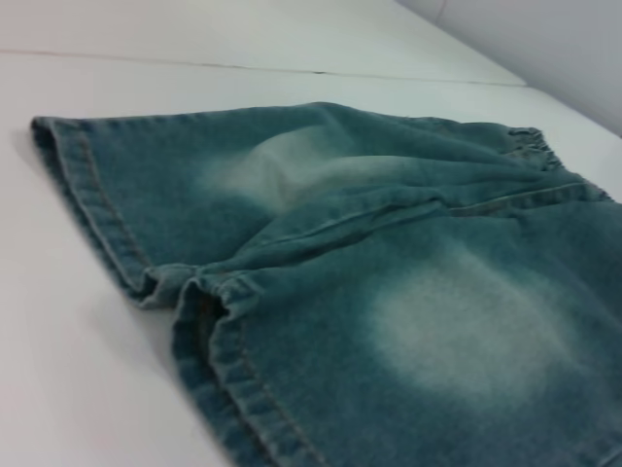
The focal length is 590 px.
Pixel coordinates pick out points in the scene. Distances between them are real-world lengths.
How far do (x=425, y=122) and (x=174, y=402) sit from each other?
410 millimetres

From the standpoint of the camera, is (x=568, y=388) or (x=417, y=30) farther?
(x=417, y=30)

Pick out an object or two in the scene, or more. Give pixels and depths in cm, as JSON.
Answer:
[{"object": "shorts", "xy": [388, 272], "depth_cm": 34.2}]

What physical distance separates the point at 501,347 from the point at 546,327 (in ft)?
0.155

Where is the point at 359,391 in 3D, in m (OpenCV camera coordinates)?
(0.024, 0.070, 0.267)

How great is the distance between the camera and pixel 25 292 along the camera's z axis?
10.04 inches

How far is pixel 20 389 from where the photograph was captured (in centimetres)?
21.7

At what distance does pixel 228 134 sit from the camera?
0.428 meters

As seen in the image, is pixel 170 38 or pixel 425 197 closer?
pixel 425 197

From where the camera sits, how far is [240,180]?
0.370 m

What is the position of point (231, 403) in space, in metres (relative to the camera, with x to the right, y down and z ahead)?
(-0.030, 0.067, 0.240)

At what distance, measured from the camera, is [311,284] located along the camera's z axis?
293 mm

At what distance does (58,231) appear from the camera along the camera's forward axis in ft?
0.964

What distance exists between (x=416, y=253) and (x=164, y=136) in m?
0.182

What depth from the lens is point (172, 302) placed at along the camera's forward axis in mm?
264

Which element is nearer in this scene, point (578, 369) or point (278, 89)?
point (578, 369)

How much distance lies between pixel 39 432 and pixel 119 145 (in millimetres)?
206

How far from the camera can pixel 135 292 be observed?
0.893 ft
